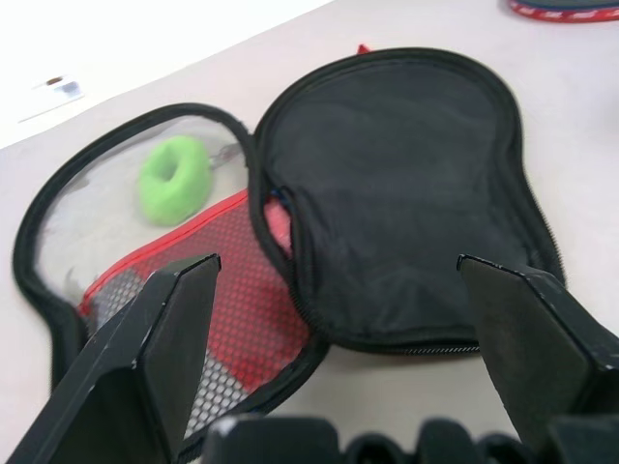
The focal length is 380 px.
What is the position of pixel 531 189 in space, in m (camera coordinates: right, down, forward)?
(0.116, -0.023, 0.197)

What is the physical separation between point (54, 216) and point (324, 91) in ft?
0.789

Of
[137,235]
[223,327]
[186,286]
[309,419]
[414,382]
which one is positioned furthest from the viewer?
[137,235]

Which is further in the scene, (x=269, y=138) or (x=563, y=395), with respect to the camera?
(x=269, y=138)

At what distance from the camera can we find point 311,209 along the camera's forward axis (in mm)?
220

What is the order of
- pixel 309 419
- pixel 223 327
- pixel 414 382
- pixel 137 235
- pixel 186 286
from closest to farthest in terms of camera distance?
pixel 309 419 → pixel 186 286 → pixel 414 382 → pixel 223 327 → pixel 137 235

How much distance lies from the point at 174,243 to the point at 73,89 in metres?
0.422

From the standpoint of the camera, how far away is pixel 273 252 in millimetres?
196

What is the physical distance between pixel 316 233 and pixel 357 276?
0.035 m

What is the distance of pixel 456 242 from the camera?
188 mm

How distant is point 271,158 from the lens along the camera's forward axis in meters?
0.265

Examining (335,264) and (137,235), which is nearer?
(335,264)

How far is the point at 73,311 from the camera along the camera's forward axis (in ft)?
0.724

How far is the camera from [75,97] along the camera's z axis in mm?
486

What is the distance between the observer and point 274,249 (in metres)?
0.197

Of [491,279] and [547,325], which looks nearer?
[547,325]

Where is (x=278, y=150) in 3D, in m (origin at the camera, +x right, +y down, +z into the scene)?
(-0.022, -0.060, 0.271)

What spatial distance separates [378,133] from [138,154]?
0.704 ft

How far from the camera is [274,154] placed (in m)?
0.268

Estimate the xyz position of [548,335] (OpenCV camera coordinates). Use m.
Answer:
(0.043, 0.018, 0.068)

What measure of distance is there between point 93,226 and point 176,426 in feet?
0.840

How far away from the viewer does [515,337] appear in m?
0.079
